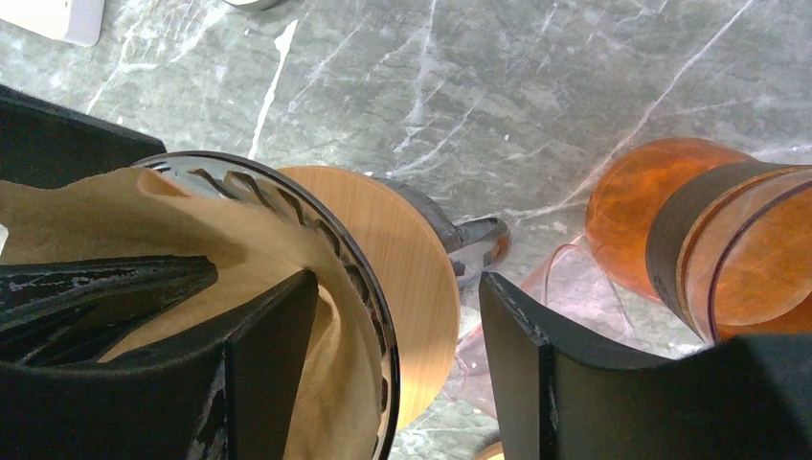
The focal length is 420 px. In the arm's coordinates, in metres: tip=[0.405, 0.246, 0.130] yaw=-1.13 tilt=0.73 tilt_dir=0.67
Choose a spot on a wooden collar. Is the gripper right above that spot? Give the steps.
Wooden collar: pixel (414, 259)
Spot straight below the gripper: (403, 273)
Gap right in the image: about 0.004 m
Gap up in the image: about 0.006 m
Image right, in the arm's axes = (cos(yaw), sin(yaw)) = (cos(-1.13), sin(-1.13)) = (0.427, -0.904)
Image up, in the arm's axes = (-sin(yaw), cos(yaw)) = (0.904, 0.427)
Move = gap right * image right + gap up * image up = 0.004 * (0.427, -0.904) + 0.006 * (0.904, 0.427) = (0.007, -0.001) m
New position = tip + move = (0.405, 0.246) + (0.007, -0.001) = (0.412, 0.245) m
Distance to move = sqrt(0.007^2 + (-0.001)^2) = 0.007 m
Lined up (within 0.02 m)? 0.007 < 0.02, so yes
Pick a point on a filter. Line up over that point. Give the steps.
Filter: pixel (86, 221)
Spot straight below the gripper: (403, 273)
Gap right in the image: about -0.056 m
Gap up in the image: about 0.030 m
Image right, in the arm's axes = (cos(yaw), sin(yaw)) = (cos(-1.13), sin(-1.13)) = (0.427, -0.904)
Image up, in the arm's axes = (-sin(yaw), cos(yaw)) = (0.904, 0.427)
Move = gap right * image right + gap up * image up = -0.056 * (0.427, -0.904) + 0.030 * (0.904, 0.427) = (0.003, 0.063) m
New position = tip + move = (0.405, 0.246) + (0.003, 0.063) = (0.408, 0.309) m
Distance to move = sqrt(0.003^2 + 0.063^2) = 0.063 m
Lined up before the move (within 0.02 m)? 0.063 >= 0.02, so no
